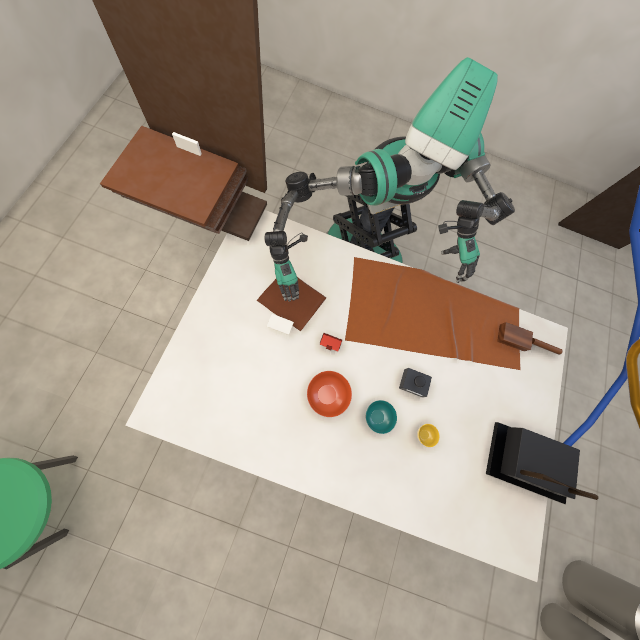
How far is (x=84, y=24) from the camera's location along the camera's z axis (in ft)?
7.254

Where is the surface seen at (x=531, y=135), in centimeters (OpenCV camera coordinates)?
(168.0, -146.6, 259.5)

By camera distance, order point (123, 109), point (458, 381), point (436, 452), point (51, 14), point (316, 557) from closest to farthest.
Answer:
point (436, 452) < point (458, 381) < point (316, 557) < point (51, 14) < point (123, 109)

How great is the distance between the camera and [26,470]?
4.650 feet

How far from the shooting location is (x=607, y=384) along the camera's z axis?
7.735 ft

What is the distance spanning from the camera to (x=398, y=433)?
1.360 m

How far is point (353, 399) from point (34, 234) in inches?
93.04

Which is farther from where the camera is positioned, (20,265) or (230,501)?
(20,265)

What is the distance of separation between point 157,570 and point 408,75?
364.4cm

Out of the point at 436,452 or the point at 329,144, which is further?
the point at 329,144

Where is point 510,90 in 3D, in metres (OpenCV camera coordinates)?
(1.379, -1.661, 2.364)

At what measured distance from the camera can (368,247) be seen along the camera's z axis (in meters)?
2.000

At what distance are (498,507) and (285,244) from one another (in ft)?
4.395

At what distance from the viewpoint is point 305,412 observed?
133.9 centimetres

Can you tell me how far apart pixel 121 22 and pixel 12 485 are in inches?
71.81

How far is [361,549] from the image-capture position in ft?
6.152

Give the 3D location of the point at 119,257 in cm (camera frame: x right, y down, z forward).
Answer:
(-134.6, -42.0, 219.2)

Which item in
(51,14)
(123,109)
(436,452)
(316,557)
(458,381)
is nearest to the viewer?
(436,452)

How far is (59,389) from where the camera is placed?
6.310 feet

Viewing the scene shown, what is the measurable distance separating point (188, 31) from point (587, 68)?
250.4 cm

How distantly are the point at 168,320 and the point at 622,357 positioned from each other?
3263 millimetres

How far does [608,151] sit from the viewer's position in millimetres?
2506

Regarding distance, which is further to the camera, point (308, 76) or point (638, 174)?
point (308, 76)
